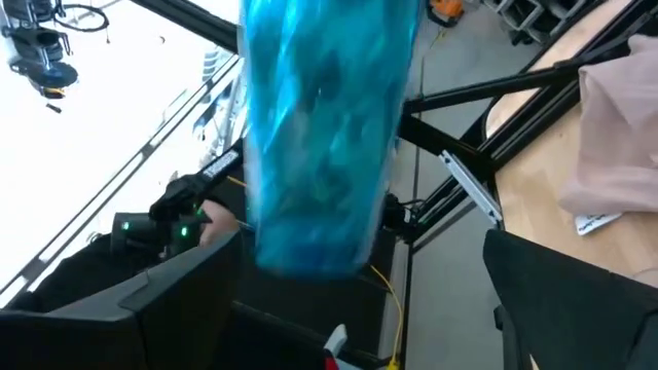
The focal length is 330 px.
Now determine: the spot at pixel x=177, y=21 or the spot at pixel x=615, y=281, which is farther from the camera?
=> spot at pixel x=177, y=21
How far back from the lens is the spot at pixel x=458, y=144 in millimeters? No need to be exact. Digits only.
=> 599
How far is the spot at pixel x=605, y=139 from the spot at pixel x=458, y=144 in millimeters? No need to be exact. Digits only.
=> 241
